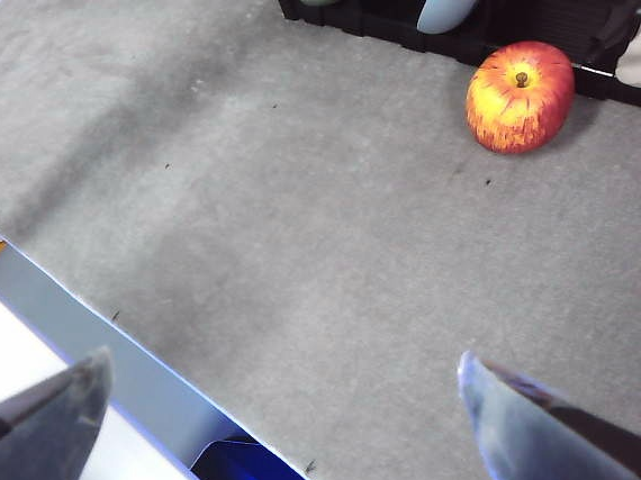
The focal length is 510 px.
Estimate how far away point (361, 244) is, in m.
0.401
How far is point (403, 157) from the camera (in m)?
0.422
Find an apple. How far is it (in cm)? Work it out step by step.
Position in the image: (520, 96)
Edge pixels: (520, 42), (520, 152)
Size in the image = 152 − 42 = 110 px
Real size ≈ 7.4 cm
Depth = focal length × real size ÷ size in the image = 510 × 7.4 ÷ 110 = 34.3 cm
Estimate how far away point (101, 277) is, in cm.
47.3
